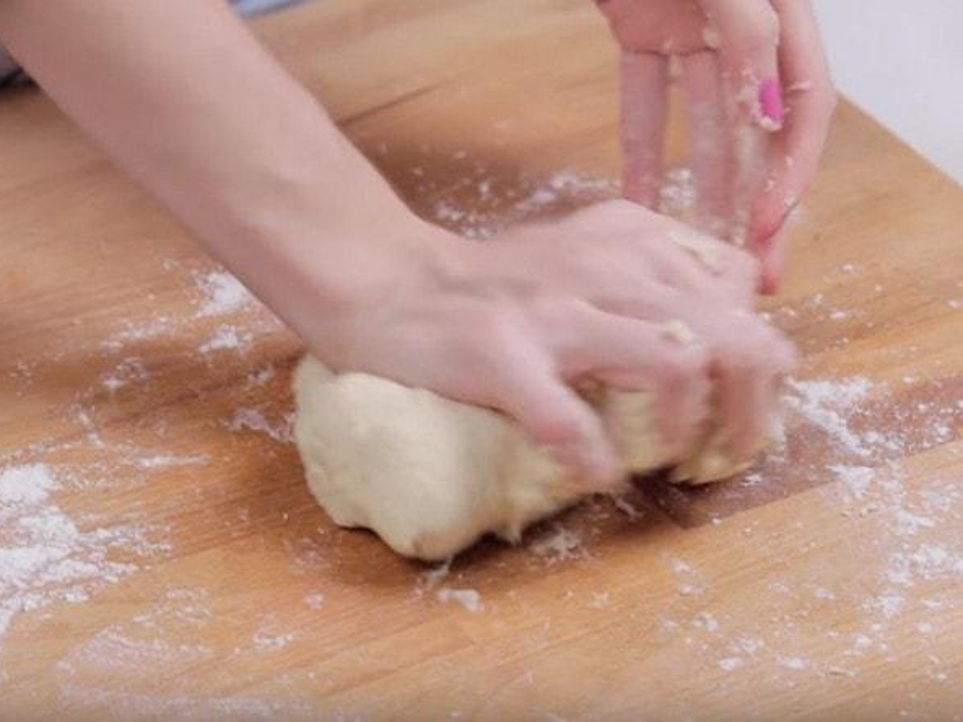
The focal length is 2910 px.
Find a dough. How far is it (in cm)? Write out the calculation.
Location: (454, 461)
Endpoints: (301, 454), (744, 467)
Span in pixels = √((744 - 301)² + (467 - 454)²) = 443 px
Physical span ≈ 16.5 cm
Depth = focal length · physical span / span in pixels = 2910 · 16.5 / 443 = 108.4 cm
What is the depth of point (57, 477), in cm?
114.2
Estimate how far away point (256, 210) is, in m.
1.11
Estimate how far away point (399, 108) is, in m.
1.36
